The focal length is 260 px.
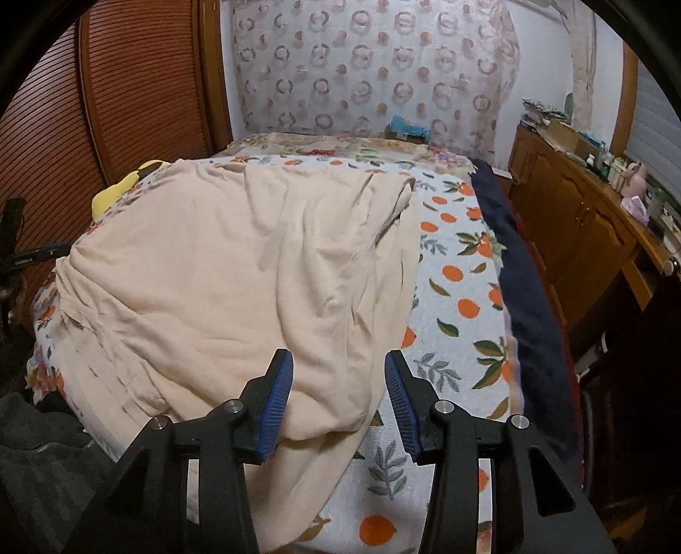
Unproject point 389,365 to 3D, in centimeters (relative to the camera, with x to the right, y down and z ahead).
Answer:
(2.2, 3.3, 11.1)

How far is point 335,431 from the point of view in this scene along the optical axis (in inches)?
6.03

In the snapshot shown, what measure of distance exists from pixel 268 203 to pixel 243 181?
4.17 inches

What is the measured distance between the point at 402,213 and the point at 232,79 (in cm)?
241.5

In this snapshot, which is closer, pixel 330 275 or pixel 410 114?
pixel 330 275

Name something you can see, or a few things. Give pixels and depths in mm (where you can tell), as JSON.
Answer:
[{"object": "brown slatted wardrobe", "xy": [128, 85]}, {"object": "wooden sideboard", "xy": [588, 230]}, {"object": "dark blanket", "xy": [528, 307], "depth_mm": 544}]

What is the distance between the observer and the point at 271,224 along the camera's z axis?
0.940ft

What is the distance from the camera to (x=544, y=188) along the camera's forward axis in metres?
1.20

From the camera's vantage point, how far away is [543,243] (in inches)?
48.61

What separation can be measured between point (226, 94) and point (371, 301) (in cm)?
249.1

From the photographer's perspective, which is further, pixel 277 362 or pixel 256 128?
pixel 256 128

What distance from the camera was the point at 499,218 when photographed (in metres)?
0.78

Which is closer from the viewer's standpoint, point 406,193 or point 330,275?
point 330,275

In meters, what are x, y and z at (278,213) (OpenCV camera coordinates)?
(-0.072, -0.092, 0.300)

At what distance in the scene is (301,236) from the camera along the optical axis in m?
0.26

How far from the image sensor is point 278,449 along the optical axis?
0.458 feet

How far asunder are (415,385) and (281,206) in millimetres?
282

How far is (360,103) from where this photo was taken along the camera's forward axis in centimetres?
169.8
